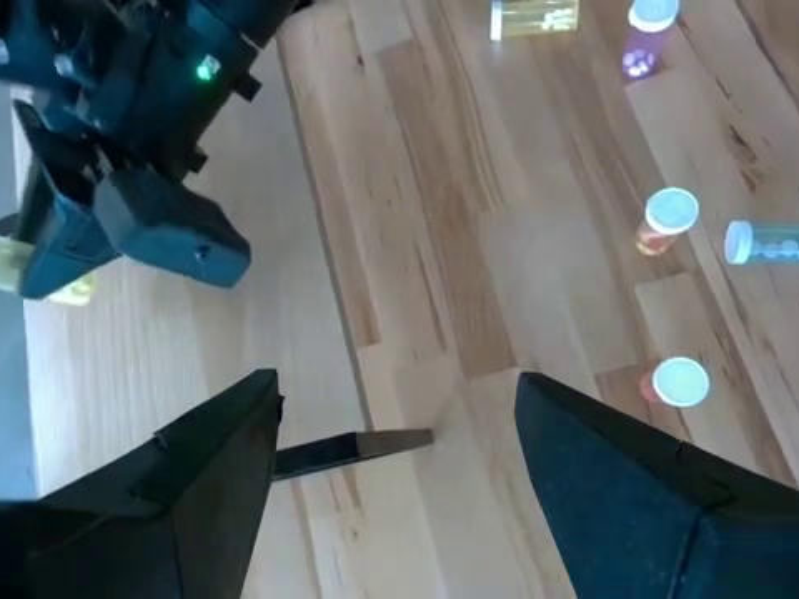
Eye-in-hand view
Query: Moving the white cap at pixel (x=679, y=375) which way, right or left, would make it more off-centre in the picture?
Result: Right.
Query: Scanning the photo bottom row first and moving up, which gets encountered later, the white cap at pixel (x=679, y=375) or the pale round cap at pixel (x=739, y=232)?
Result: The pale round cap.
Query: Nudging the white cap at pixel (x=679, y=375) so it sits further from the image's vertical centre line means moving it which way, left or right?
Result: Right.
Query: If this photo were turned upside down, which would then appear higher in it: the pale round cap at pixel (x=739, y=232) or the white cap at pixel (x=679, y=375)?
Result: The white cap.
